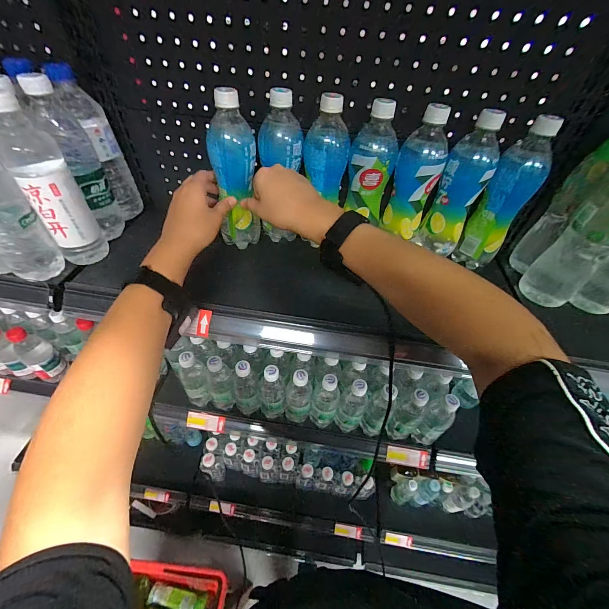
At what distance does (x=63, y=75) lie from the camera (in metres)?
0.410

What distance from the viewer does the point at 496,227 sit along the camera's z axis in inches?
17.88

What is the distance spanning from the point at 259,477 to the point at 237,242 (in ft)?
2.919

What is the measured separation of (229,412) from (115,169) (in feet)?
1.840

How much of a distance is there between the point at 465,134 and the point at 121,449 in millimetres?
560

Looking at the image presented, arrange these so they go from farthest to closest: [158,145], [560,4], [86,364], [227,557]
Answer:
1. [227,557]
2. [158,145]
3. [560,4]
4. [86,364]

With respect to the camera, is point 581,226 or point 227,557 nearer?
point 581,226

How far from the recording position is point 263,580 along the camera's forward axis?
1193 millimetres

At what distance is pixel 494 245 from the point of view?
47.4 cm

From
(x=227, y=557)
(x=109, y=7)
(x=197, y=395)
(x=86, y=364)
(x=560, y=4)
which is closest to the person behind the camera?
(x=86, y=364)

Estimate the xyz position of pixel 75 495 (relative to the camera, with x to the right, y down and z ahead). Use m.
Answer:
(-0.173, 0.144, 0.218)

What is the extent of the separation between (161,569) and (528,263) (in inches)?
42.37

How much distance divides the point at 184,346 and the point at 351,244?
502mm

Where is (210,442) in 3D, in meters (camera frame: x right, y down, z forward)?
(-0.328, 0.480, 1.008)

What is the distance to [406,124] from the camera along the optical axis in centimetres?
42.6

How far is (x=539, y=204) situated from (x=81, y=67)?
2.510 feet

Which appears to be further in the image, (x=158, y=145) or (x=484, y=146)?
(x=158, y=145)

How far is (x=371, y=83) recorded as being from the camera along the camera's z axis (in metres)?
0.401

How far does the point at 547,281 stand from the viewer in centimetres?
45.5

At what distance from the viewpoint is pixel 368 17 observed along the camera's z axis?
355mm

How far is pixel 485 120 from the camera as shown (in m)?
0.387

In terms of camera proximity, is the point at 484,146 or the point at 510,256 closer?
the point at 484,146

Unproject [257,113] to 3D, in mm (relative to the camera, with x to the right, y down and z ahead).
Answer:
(-72, -294, 443)
